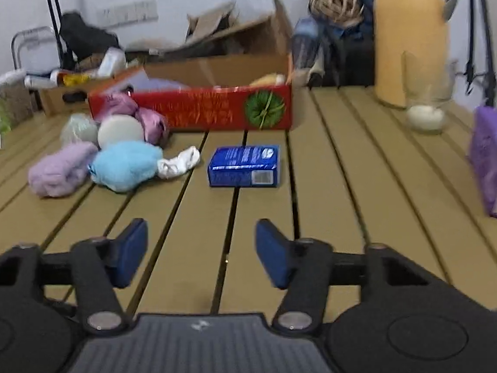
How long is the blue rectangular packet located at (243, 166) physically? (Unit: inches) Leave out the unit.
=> 3.0
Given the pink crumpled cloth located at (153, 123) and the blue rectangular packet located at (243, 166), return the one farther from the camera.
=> pink crumpled cloth
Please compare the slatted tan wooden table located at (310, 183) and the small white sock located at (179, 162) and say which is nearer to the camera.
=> slatted tan wooden table
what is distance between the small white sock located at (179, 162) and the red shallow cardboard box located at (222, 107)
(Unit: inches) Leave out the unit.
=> 4.9
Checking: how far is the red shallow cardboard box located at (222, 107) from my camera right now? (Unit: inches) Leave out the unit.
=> 18.3
